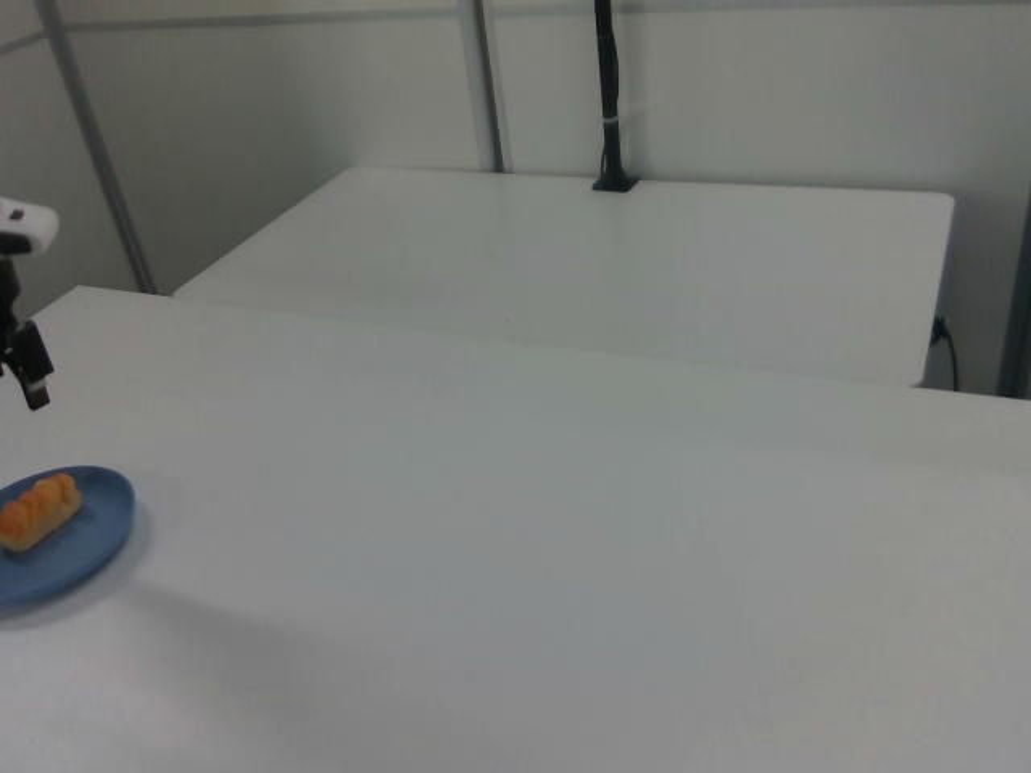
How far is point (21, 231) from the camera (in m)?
0.934
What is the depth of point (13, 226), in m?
0.936
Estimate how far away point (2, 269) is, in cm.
96.9
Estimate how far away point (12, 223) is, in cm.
94.0
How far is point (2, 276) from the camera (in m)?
0.970
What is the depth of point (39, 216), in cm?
96.3
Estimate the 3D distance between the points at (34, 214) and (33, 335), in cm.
12.0
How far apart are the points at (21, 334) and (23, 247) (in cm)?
8.9
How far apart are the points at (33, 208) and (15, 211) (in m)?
0.020
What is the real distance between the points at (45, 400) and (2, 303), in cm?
11.3
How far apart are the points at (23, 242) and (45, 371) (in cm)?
13.8
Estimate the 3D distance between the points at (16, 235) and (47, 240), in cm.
2.9
